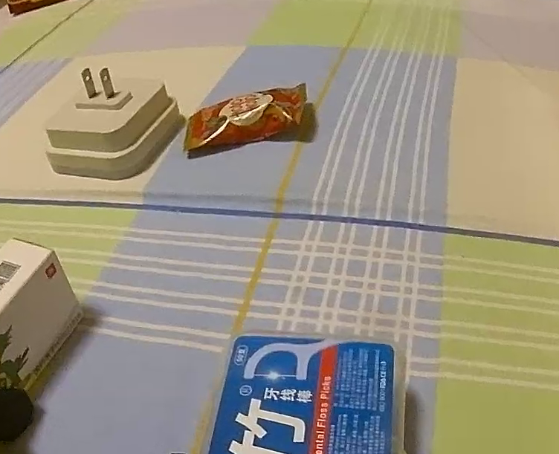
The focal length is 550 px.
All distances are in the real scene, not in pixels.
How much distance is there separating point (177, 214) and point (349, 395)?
149mm

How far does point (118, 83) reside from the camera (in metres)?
0.303

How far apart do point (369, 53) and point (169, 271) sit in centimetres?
21.6

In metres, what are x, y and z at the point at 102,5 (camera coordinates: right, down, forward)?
(-0.172, -0.225, 0.504)

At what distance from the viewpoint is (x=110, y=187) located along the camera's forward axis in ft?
0.911

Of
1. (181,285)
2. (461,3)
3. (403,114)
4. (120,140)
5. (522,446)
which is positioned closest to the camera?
(522,446)

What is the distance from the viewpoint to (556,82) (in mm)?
323

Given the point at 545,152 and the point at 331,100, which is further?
the point at 331,100

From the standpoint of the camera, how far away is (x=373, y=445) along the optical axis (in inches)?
4.66

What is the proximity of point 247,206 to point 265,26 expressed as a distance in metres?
0.213

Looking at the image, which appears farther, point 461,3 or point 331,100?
point 461,3

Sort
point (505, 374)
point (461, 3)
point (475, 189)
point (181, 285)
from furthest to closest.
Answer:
point (461, 3)
point (475, 189)
point (181, 285)
point (505, 374)

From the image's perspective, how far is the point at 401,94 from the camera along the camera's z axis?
316 mm

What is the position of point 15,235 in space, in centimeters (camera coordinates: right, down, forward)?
(-13.3, 0.0, 26.1)

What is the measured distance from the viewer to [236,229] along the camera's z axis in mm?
243

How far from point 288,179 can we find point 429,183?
66mm

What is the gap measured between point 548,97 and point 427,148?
0.344 ft

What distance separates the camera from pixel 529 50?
0.359 m

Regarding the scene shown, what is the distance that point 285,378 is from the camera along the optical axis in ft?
0.440

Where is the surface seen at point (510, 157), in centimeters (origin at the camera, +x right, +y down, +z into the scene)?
(11.6, -3.9, 26.5)

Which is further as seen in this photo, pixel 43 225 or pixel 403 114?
pixel 403 114

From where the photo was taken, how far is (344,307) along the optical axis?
206mm

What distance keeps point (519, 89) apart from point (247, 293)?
0.221 meters
